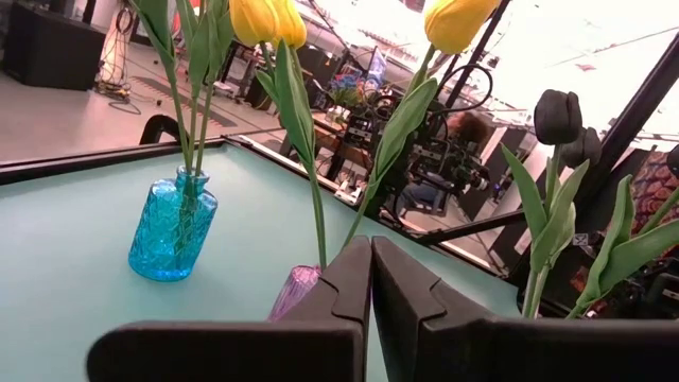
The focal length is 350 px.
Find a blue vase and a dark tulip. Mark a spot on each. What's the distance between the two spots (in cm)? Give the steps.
Blue vase: at (180, 207), depth ≈ 32.6 cm
Dark tulip: at (557, 118), depth ≈ 27.6 cm
Offset across the image ≈ 33.6 cm
Depth offset = 32.6 − 27.6 = 5.0 cm
Straight-line distance = √(offset across the image² + depth offset²) = √(33.6² + 5.0²) = 34.0 cm
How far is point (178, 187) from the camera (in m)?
0.33
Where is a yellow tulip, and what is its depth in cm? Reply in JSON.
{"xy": [456, 19], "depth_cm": 19.1}
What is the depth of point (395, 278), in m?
0.08
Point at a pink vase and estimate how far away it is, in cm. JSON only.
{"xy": [302, 277], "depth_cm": 32.9}
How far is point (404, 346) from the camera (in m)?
0.07
